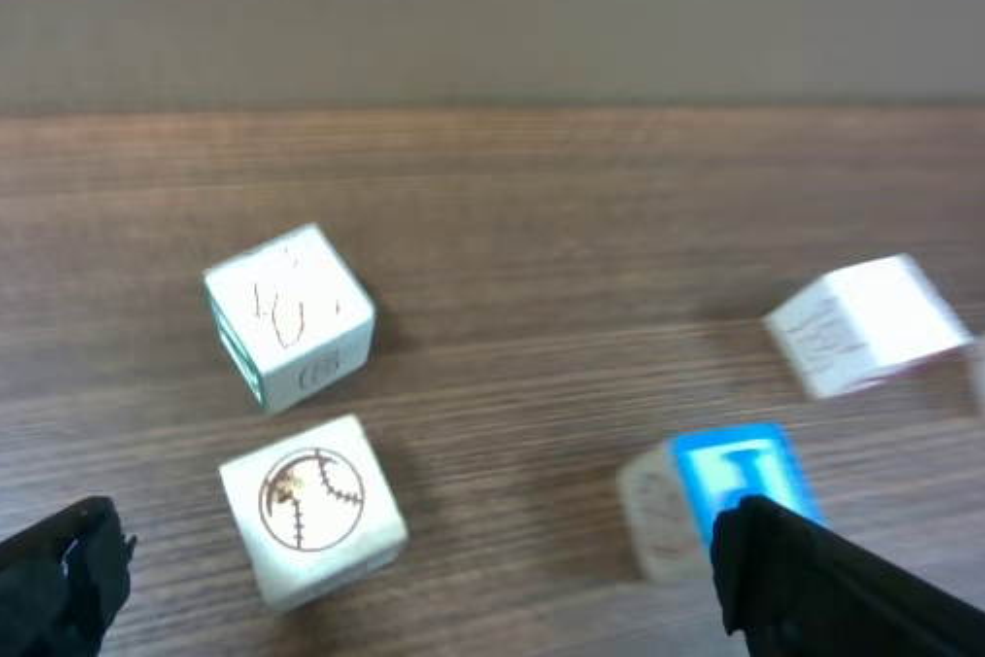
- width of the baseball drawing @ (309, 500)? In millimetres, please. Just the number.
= 21
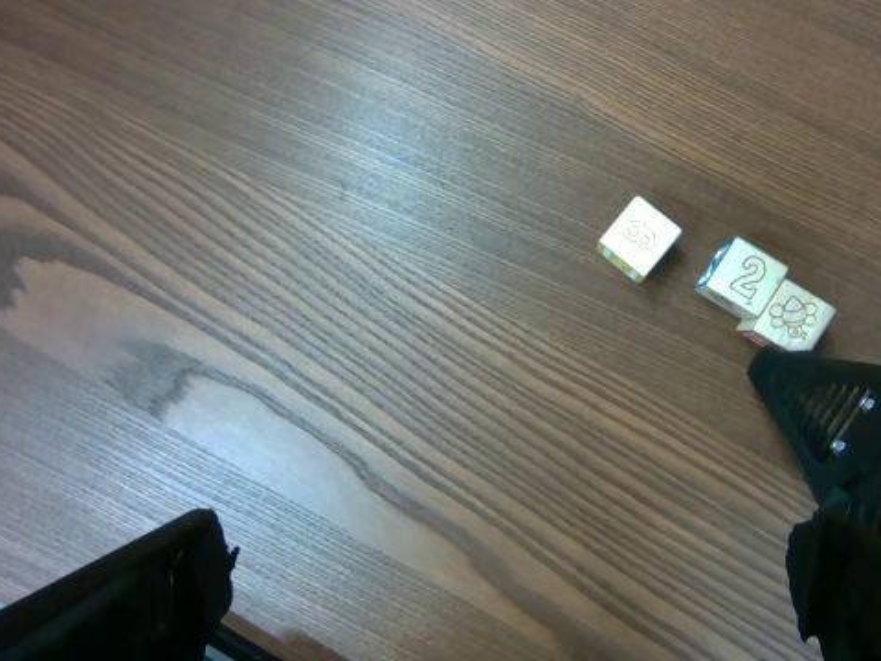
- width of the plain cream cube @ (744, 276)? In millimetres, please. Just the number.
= 33
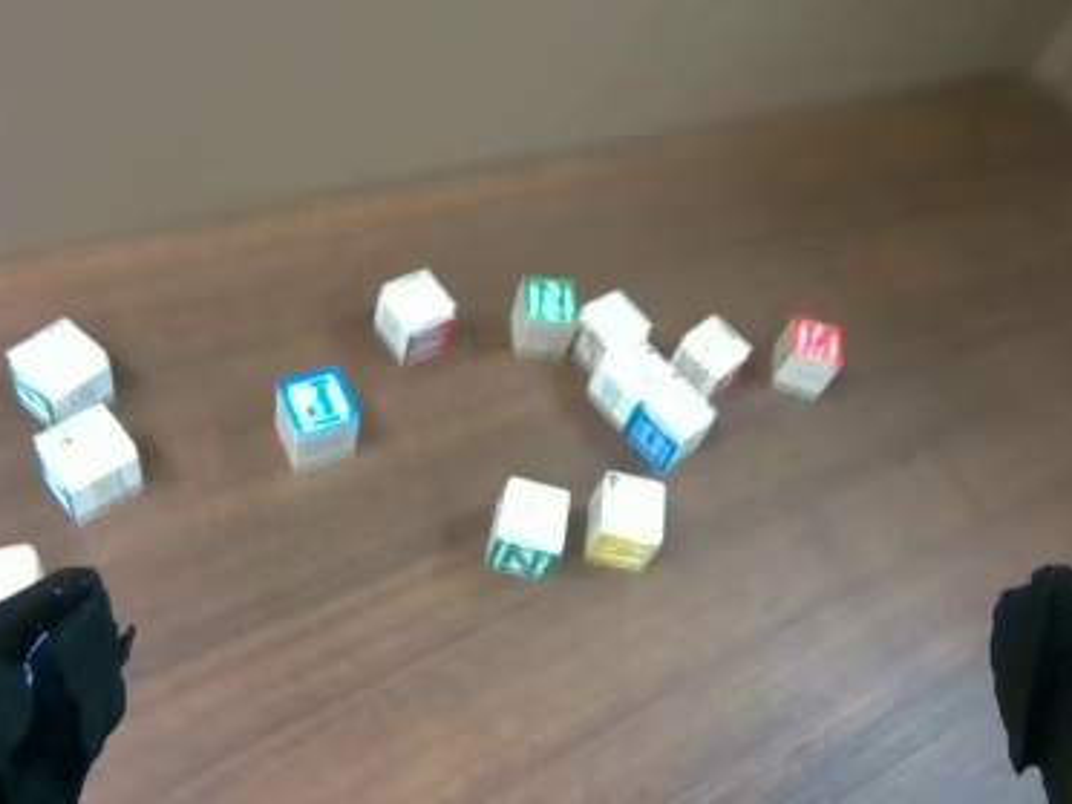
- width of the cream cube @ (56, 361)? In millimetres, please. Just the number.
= 41
